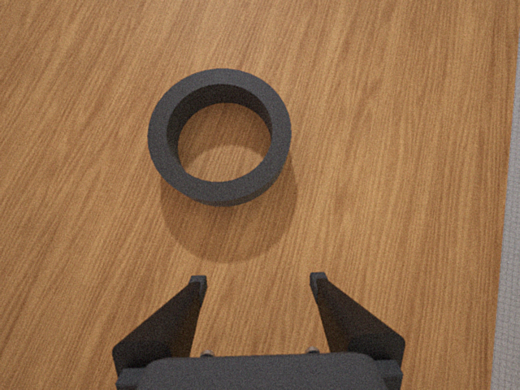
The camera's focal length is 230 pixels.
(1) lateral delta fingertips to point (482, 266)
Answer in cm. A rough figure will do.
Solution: Right 16cm
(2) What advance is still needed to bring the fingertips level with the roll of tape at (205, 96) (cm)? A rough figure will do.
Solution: 8cm
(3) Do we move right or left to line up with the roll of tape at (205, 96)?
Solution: Left
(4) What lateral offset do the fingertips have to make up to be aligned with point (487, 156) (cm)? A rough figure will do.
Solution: Right 19cm
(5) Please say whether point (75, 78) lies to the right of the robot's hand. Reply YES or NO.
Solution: NO
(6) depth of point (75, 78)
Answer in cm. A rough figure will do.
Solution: 20cm
